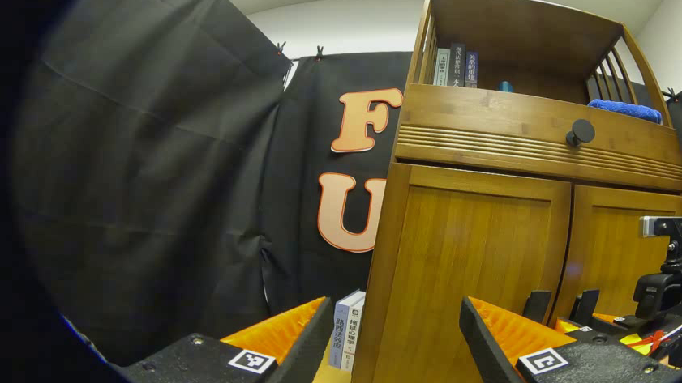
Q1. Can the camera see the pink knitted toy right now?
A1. no

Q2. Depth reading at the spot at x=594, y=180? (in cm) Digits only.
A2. 24.0

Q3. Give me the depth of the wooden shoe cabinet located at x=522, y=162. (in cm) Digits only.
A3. 29.0

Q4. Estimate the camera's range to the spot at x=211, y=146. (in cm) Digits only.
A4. 77.1

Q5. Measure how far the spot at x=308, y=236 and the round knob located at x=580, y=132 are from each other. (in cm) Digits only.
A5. 94.0

